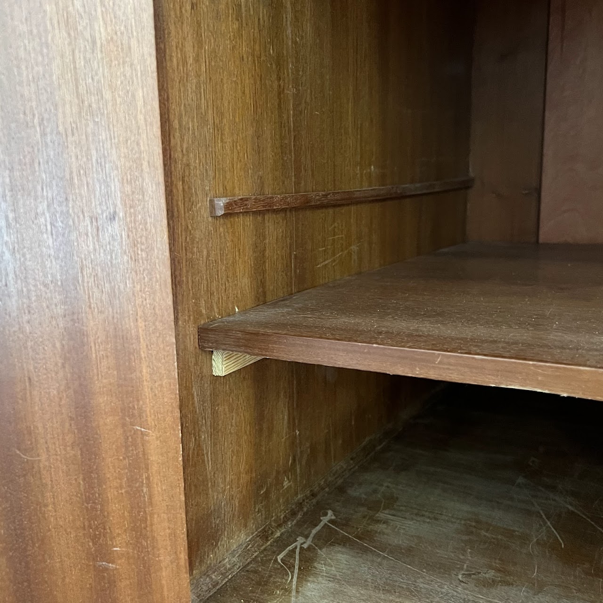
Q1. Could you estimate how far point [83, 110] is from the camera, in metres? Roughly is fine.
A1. 0.77 metres

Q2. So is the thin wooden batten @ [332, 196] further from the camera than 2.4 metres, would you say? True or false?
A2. false

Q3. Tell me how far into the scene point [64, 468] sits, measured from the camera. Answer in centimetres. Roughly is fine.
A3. 81 centimetres

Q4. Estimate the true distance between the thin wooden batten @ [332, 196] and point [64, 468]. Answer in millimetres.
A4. 370 millimetres

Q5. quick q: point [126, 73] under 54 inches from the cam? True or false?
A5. true

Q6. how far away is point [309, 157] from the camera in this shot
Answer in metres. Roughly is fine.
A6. 0.95 metres

